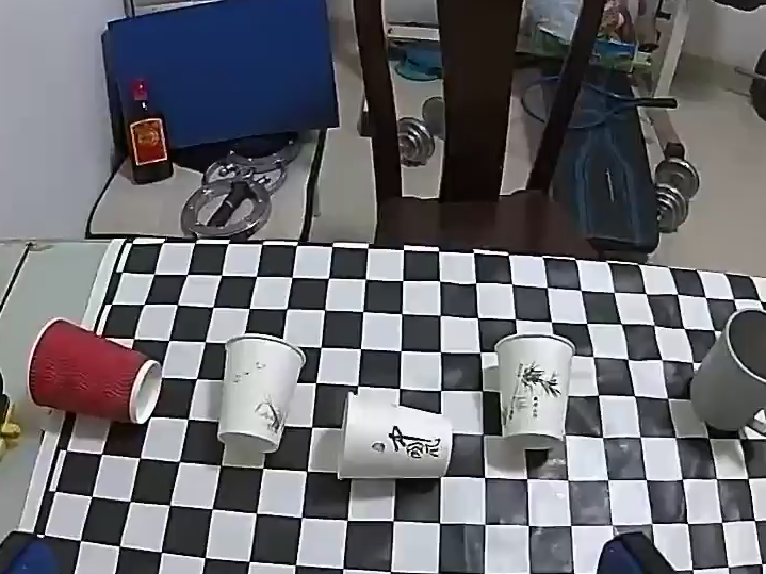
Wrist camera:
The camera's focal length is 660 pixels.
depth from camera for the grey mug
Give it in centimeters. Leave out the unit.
51.7

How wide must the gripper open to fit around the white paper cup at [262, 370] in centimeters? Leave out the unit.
5.8

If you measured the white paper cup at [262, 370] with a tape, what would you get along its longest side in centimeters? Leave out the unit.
9.5

